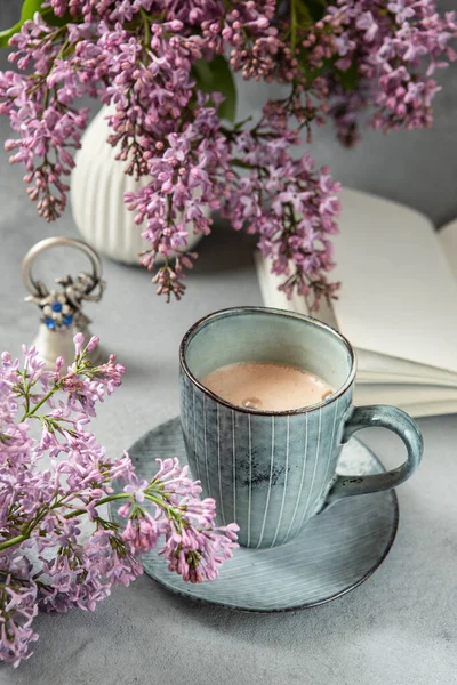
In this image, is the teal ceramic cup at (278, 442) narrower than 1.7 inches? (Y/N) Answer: N
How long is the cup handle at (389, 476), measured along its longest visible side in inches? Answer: 2.6 inches
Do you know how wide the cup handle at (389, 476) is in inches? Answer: 1.7 inches
